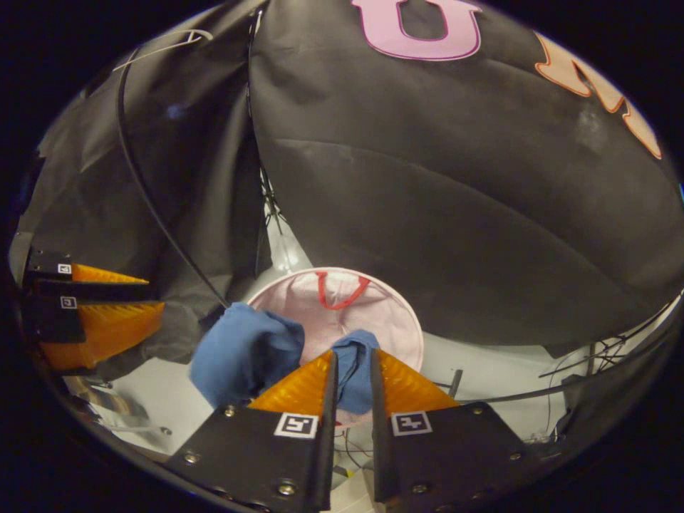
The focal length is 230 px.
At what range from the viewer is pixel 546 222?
30.4cm

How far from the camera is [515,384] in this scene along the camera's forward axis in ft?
2.07

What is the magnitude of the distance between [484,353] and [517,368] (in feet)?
0.73

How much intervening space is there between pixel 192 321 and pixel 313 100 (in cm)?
92.4

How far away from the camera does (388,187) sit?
18.54 inches

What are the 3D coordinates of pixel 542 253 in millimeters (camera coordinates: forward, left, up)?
(343, -422, 12)

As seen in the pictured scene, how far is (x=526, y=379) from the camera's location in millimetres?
633

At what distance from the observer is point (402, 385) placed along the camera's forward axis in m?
0.09

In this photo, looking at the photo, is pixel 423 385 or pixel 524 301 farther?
pixel 524 301

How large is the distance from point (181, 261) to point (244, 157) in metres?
0.50

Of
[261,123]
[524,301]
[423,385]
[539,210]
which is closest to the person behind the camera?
[423,385]

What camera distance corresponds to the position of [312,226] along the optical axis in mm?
682

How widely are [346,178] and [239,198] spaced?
0.34m

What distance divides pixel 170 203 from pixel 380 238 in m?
0.59

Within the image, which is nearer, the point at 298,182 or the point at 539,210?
the point at 539,210

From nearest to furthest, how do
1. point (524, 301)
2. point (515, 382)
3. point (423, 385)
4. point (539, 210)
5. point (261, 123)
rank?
point (423, 385) < point (539, 210) < point (524, 301) < point (261, 123) < point (515, 382)

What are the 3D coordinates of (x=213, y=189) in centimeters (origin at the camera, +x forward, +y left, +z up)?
(55.7, 37.2, 22.1)

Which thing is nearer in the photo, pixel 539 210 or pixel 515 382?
pixel 539 210

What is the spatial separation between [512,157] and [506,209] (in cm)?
12.1

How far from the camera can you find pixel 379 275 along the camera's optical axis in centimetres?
66.6

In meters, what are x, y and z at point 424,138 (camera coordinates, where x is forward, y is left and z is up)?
(0.363, -0.154, 0.258)

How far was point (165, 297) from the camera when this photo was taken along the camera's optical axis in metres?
0.74

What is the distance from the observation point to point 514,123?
23.6 centimetres
